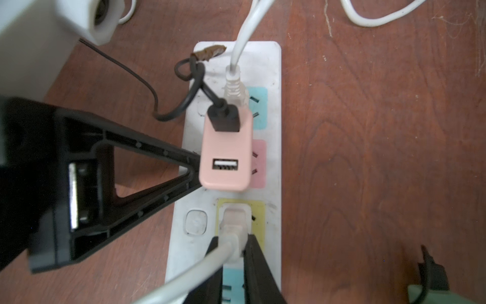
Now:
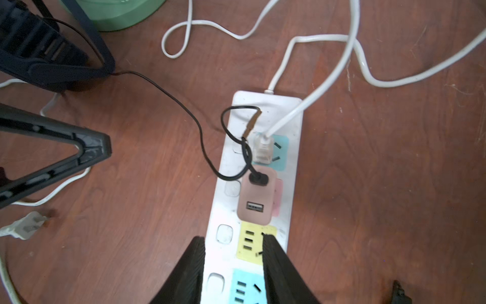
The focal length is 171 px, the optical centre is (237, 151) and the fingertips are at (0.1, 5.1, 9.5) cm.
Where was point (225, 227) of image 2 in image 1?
[196, 213]
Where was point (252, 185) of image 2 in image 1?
[217, 133]
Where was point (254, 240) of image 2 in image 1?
[236, 222]
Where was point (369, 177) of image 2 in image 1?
[368, 129]
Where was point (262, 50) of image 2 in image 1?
[226, 3]
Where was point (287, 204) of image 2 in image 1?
[275, 170]
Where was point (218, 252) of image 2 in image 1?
[189, 250]
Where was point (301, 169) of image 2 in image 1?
[288, 130]
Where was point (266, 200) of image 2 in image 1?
[240, 154]
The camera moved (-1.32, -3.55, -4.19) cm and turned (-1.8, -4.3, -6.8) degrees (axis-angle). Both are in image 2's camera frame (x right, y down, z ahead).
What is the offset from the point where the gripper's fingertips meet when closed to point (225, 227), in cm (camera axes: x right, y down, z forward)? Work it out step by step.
Same point in image 1: (196, 213)
Lens distortion: small, but non-square pixels can throw off triangulation
Depth ≈ 16.9 cm
Right of the camera ≈ -1.2 cm
Down from the camera ≈ 7.0 cm
From the fingertips = (right, down, depth) − fingertips = (-1.2, 7.0, 16.9) − (0.1, 5.1, 9.5) = (-1.3, 1.9, 7.4) cm
Between the fingers? no
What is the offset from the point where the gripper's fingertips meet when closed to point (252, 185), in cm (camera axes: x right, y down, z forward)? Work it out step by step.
Same point in image 1: (217, 133)
Lens distortion: small
Corrected for the turn = (217, 133) rotated by (1.8, 4.3, 6.8) degrees = (232, 126)
Shift in y = 126 − 185 = -59 px
Pixels from centre = 126 − 151 = -25 px
Depth = (focal length × move down − pixels from centre × move ahead) ÷ shift = (171 × (-3.55) − (-25) × (-4.19)) ÷ (-59) = (-607.05 − 104.75) ÷ (-59) = -711.8 ÷ (-59) = 12.1 cm
Right of the camera = (x − centre x) × depth ÷ focal length = (252 − 237) × 12.1 ÷ 171 = 1.1 cm
Down from the camera = (y − centre y) × depth ÷ focal length = (185 − 151) × 12.1 ÷ 171 = 2.4 cm
From the fingertips = (right, down, depth) − fingertips = (1.1, 2.4, 12.1) − (0.1, 5.1, 9.5) = (1.0, -2.7, 2.6) cm
Between the fingers? no
